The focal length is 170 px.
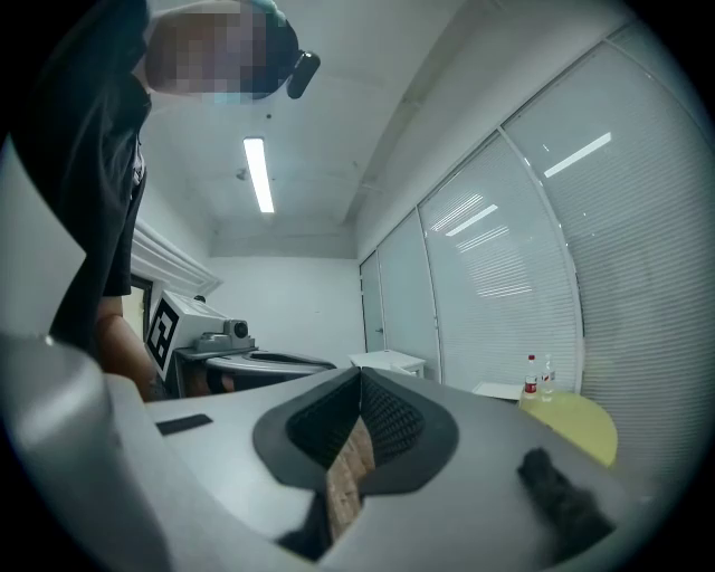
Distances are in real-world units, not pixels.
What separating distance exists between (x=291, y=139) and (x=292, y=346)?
3.462 meters

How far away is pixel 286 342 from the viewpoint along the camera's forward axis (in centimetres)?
304.3

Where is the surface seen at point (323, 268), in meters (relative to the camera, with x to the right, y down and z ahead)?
(-0.763, -0.332, 3.623)

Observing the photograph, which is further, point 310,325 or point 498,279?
point 310,325

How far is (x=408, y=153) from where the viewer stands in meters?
1.858

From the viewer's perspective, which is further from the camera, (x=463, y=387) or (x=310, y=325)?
(x=310, y=325)

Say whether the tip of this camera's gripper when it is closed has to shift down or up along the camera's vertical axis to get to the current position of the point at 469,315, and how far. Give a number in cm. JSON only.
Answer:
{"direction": "down", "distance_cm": 19.5}

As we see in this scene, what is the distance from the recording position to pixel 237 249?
10.509ft

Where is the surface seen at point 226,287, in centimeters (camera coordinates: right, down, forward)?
(-271.1, 7.7, 295.6)

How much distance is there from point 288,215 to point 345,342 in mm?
3051

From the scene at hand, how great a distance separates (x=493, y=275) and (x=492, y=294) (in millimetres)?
133

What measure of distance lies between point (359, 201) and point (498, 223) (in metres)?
3.010

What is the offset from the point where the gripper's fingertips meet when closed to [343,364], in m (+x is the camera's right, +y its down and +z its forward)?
(-0.295, 1.576, 3.103)

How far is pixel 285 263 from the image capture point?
3431mm

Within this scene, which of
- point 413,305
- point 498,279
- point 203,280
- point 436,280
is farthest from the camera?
point 203,280

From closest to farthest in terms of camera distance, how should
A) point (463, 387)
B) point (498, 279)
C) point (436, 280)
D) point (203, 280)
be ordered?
point (498, 279)
point (463, 387)
point (436, 280)
point (203, 280)

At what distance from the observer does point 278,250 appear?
11.328 ft

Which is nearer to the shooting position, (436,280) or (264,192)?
(436,280)

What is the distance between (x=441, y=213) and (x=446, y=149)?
66.3 cm

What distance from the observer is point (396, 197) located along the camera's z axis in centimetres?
220.4

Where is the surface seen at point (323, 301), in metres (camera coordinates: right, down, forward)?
(-0.726, 0.355, 3.444)

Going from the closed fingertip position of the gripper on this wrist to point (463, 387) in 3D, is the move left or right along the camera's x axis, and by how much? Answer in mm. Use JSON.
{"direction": "right", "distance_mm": 887}

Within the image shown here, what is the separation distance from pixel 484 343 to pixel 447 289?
1.807ft

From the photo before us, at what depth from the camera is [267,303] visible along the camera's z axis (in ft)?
10.263

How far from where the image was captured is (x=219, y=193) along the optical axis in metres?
2.434

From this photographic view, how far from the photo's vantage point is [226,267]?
9.996 ft

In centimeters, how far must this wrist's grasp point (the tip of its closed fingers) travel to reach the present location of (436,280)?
163.2
